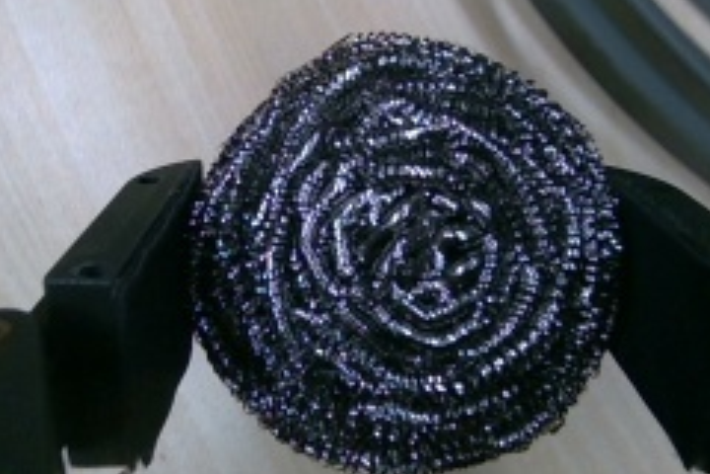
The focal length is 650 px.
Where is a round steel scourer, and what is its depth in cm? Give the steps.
Location: (406, 247)
Edge pixels: (287, 443), (526, 83)
Span in the image = sqrt((526 - 287)^2 + (443 - 83)^2) = 432 px
Real span ≈ 4.8 cm
Distance = focal length * real span / span in the image = 650 * 4.8 / 432 = 7.2 cm
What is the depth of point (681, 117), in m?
0.167
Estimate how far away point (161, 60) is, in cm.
17.5
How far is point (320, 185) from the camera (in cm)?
7.1
